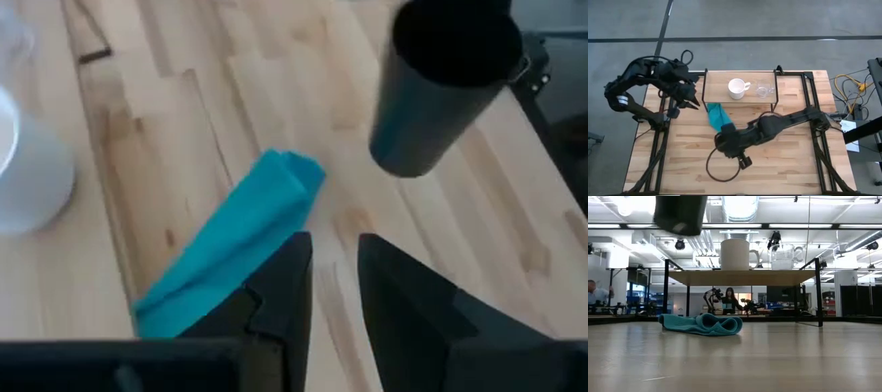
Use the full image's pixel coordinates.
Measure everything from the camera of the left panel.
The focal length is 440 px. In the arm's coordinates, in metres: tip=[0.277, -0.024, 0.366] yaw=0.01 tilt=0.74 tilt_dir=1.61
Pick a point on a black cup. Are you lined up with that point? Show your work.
Black cup: pixel (441, 89)
Going straight down, the gripper lands at: (315, 330)
Gap right in the image ≈ 0.066 m
Gap up in the image ≈ 0.110 m
Image right, in the arm's axes = (cos(yaw), sin(yaw)) = (cos(0.01), sin(0.01)) = (1.000, 0.010)
Image up, in the arm's axes = (-sin(yaw), cos(yaw)) = (-0.010, 1.000)
Move = gap right × image right + gap up × image up = 0.066 × (1.000, 0.010) + 0.110 × (-0.010, 1.000) = (0.065, 0.111) m
Target = tip + move = (0.277, -0.024) + (0.065, 0.111) = (0.342, 0.087) m
Distance to move = √(0.065² + 0.111²) = 0.129 m
Lined up (within 0.02 m)? 0.129 ≥ 0.02, so no
